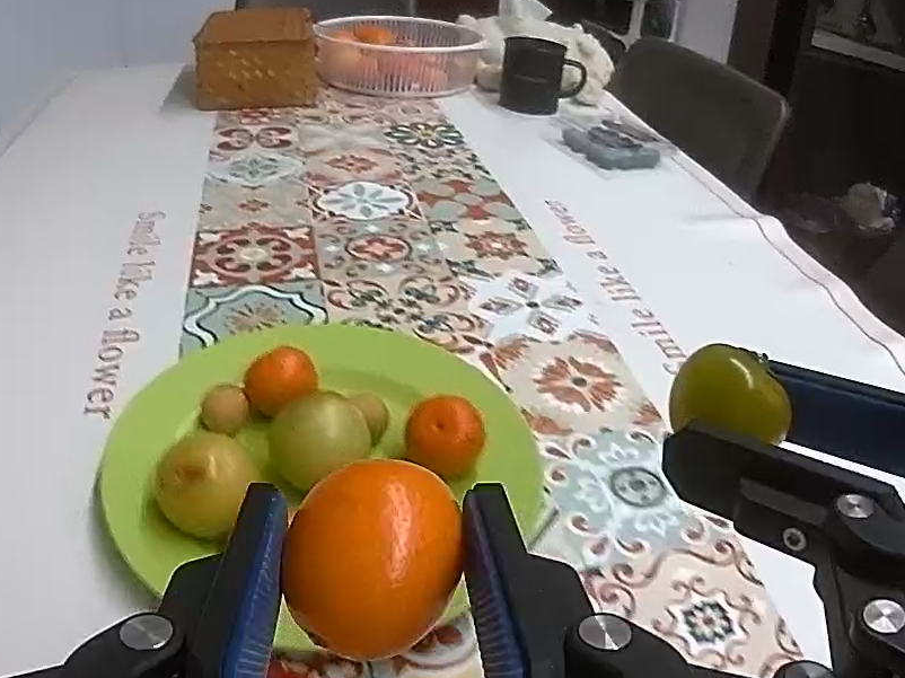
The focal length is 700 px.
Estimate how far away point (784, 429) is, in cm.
13.6
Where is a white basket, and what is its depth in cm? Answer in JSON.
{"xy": [435, 56], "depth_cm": 90.7}
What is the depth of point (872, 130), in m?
1.889
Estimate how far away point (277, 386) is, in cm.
36.4
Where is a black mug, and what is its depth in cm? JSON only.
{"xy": [535, 67], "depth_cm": 86.9}
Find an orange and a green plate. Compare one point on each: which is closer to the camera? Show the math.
Orange: at (371, 560), depth ≈ 10.4 cm
Green plate: at (353, 357), depth ≈ 41.5 cm
Comparison: 10.4 < 41.5
Answer: orange
